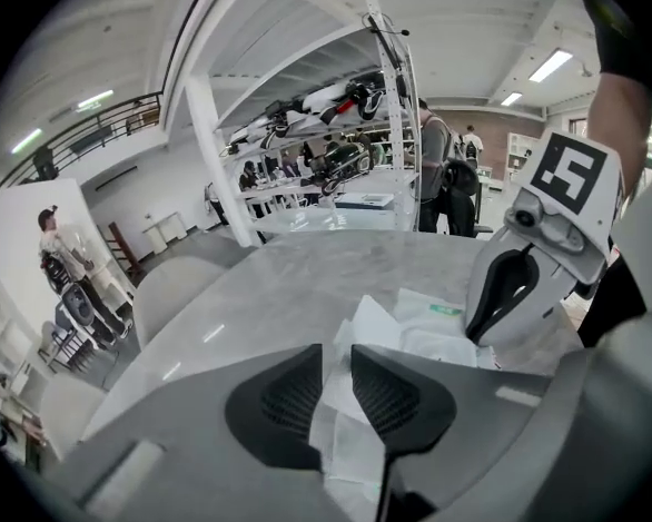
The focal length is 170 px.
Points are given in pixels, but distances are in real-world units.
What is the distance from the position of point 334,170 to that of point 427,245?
95.7 centimetres

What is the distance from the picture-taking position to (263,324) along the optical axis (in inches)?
9.43

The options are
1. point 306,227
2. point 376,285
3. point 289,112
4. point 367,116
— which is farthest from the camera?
point 306,227

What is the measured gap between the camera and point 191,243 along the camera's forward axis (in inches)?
140.68

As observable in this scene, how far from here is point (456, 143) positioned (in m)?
0.99

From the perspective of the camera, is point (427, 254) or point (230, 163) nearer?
point (427, 254)

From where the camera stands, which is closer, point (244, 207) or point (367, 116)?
point (367, 116)

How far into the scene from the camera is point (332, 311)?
0.772ft

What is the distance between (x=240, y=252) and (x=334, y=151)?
2025 mm

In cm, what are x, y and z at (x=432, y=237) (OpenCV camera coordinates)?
(23.9, -5.4, 33.6)

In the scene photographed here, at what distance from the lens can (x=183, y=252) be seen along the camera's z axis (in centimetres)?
320.9

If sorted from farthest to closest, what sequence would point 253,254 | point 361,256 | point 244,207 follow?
1. point 244,207
2. point 253,254
3. point 361,256

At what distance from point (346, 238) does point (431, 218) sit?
1.42 metres

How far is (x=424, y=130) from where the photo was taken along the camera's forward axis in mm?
1017

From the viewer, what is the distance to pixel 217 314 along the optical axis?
0.904 ft

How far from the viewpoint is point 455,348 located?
11.8cm

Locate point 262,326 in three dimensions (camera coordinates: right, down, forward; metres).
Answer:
(-0.097, 0.098, 0.236)

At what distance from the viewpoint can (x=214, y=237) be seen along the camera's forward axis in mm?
3438

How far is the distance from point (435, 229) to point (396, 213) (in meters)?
0.93

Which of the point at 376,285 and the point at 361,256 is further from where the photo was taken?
the point at 361,256

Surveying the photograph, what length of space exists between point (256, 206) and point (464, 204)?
3.65 metres

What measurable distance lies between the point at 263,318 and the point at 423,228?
1688 millimetres

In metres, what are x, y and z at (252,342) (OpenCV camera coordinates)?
(-0.106, 0.115, 0.216)
